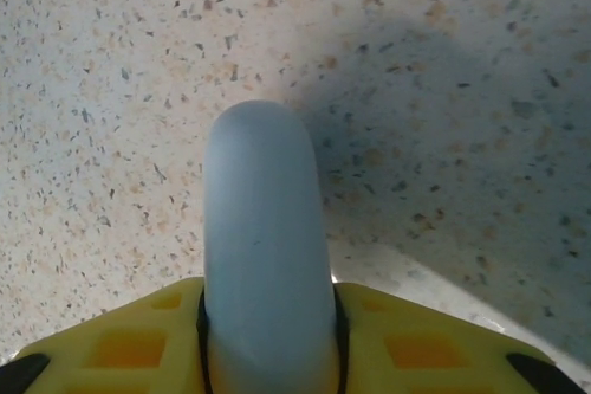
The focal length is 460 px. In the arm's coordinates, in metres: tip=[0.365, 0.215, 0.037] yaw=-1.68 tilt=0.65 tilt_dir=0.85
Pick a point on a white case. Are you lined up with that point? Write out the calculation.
White case: at (260, 201)
Spot straight below the gripper: (332, 261)
Offset right in the picture ≈ 0.006 m, after correcting for the viewing angle (in raw pixels, the point is left of the landing spot)
Offset up in the picture ≈ 0.025 m
Picture right, in the arm's axes = (cos(yaw), sin(yaw)) = (cos(-1.68), sin(-1.68)) = (-0.109, -0.994)
Picture up, in the arm's axes = (-sin(yaw), cos(yaw)) = (0.994, -0.109)
Move = offset right · picture right + offset up · picture up = 0.006 · (-0.109, -0.994) + 0.025 · (0.994, -0.109) = (0.024, -0.009) m
Target = tip + move = (0.365, 0.215) + (0.024, -0.009) = (0.389, 0.206) m
Distance to move = √(0.024² + (-0.009)²) = 0.026 m
Lined up (within 0.02 m)? 0.026 ≥ 0.02, so no
